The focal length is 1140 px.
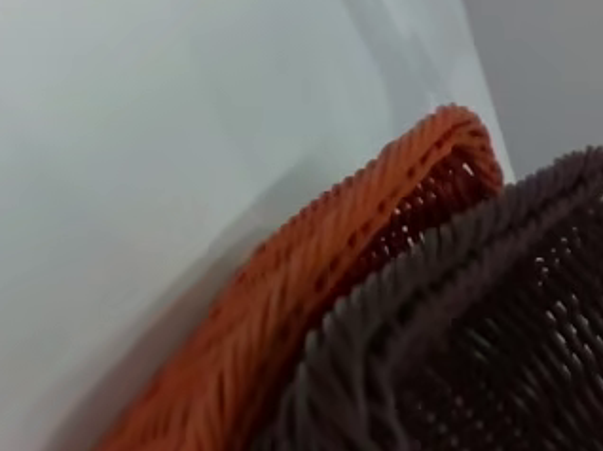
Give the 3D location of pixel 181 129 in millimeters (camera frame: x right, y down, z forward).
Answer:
(-44, -35, 424)

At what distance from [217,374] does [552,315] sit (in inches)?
9.63

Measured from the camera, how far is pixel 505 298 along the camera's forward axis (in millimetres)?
487

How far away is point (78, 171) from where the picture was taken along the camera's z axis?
0.36 meters

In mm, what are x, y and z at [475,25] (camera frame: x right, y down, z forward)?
(118, -137, 811)

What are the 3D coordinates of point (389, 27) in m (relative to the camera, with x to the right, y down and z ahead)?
(0.047, -0.106, 0.630)

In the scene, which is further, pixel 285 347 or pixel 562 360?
pixel 562 360

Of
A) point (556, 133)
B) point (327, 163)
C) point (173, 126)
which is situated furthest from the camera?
point (556, 133)

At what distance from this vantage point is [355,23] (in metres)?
0.59

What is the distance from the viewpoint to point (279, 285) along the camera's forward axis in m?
0.32

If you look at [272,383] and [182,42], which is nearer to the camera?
[272,383]

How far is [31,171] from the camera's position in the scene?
34.4cm

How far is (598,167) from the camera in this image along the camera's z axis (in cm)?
41.8

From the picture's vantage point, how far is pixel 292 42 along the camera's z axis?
0.52 metres

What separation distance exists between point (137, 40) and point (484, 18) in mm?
445

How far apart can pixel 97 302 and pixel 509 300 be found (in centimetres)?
19.7

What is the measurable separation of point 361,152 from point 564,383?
0.495 feet

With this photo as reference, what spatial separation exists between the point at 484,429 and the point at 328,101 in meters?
0.17

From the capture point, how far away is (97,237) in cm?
36.8

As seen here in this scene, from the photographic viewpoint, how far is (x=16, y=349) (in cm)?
32.4

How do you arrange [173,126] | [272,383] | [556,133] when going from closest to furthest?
1. [272,383]
2. [173,126]
3. [556,133]

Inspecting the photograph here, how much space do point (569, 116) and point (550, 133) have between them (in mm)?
18
